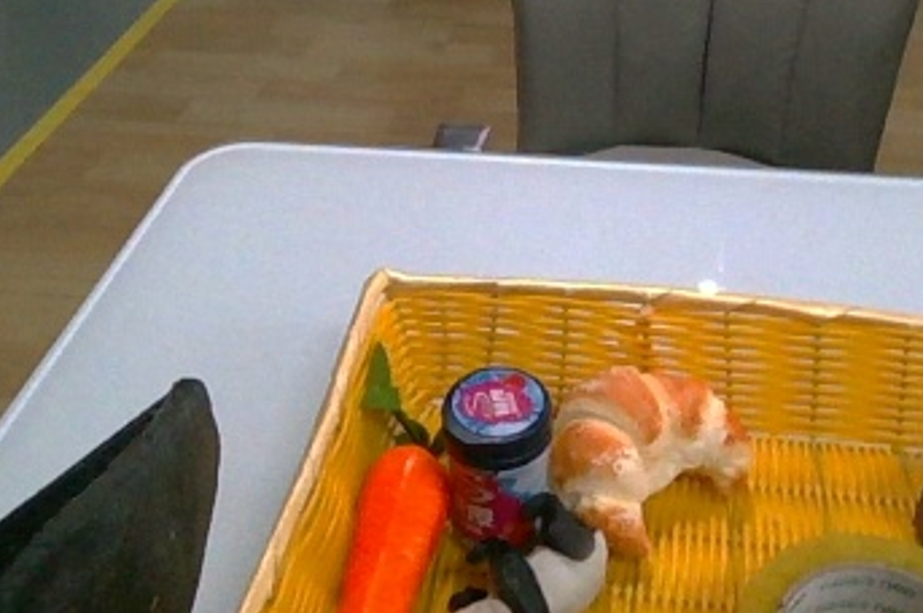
Prompt: In the direction the gripper is pointing, how far off is the small panda toy?
Response: 22.5 centimeters.

Prompt: wrist view, fingers at the small panda toy, up or down?
Response: Down.

Prompt: what correction lines the end effector up with the tape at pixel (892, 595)? horizontal and vertical
Response: 13.6 centimeters right; 28.9 centimeters down.

Prompt: what's the side-to-side gap from the fingers to the small panda toy
Response: 0.6 centimeters left.

Prompt: Tell me whether the jaws would still fall short of the tape once pushed 10 centimeters along their axis.
Response: Yes.

